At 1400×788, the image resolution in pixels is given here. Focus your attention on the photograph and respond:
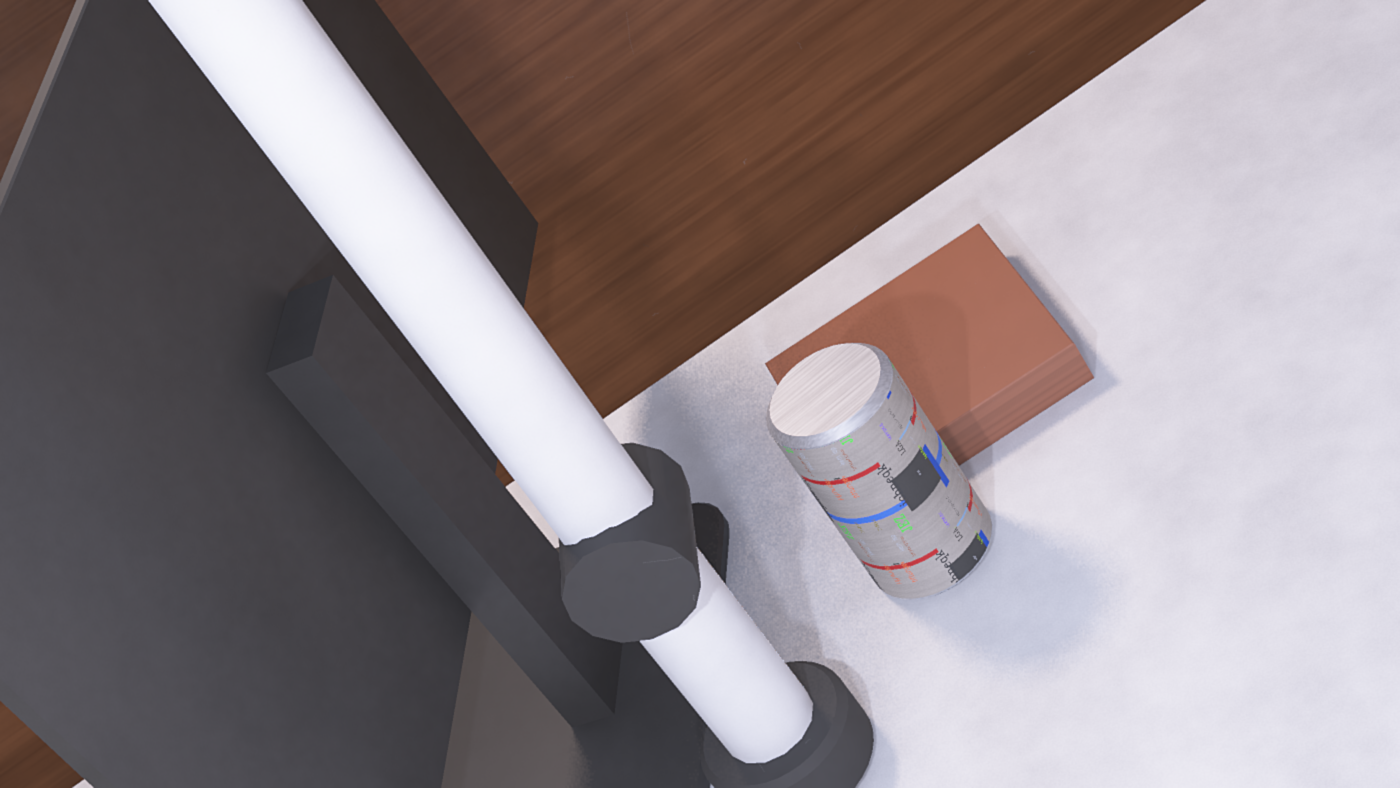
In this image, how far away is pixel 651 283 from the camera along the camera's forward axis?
5.569 ft

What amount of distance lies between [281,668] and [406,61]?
0.42 meters

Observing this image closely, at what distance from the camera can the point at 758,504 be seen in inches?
54.00

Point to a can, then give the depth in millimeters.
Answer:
[879,470], 1200 millimeters

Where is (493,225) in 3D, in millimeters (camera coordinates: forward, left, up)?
(1416, 113, 92)

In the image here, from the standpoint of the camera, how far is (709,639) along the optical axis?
113.8cm

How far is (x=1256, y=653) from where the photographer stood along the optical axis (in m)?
1.13

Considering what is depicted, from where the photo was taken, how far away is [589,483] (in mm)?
1075

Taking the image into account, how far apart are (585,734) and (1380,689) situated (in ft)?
1.34

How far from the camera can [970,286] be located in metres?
1.36

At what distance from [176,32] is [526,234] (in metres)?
0.53

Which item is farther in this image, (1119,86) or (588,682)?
(1119,86)

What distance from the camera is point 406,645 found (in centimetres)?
118.9

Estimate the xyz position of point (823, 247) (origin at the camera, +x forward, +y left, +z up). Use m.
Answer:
(1.727, -0.083, 0.098)

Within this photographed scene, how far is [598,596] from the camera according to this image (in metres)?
1.10

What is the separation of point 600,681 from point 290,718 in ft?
0.80

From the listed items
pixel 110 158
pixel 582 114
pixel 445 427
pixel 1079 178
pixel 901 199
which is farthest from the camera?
pixel 901 199

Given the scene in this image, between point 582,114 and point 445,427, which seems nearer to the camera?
point 445,427
